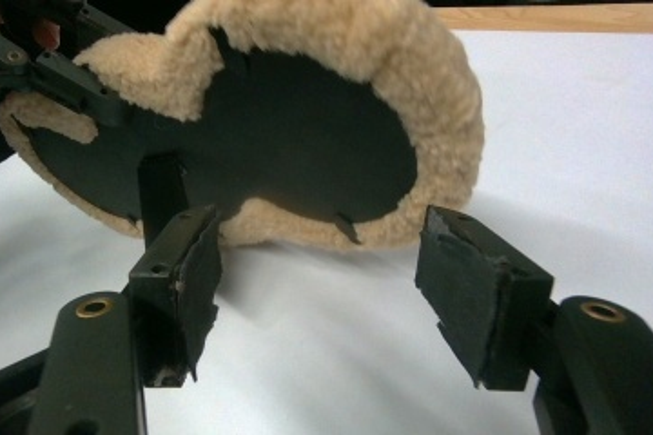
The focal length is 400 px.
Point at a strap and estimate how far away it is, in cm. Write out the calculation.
Position in the image: (162, 194)
Edges: (139, 202), (186, 195)
Size in the image = √((186 − 139)² + (202 − 195)²) = 48 px
Physical size ≈ 2.6 cm
Distance = focal length × physical size / size in the image = 400 × 2.6 / 48 = 21.7 cm
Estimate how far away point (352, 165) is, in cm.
17.1
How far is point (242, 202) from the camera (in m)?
0.219
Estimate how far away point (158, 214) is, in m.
0.208
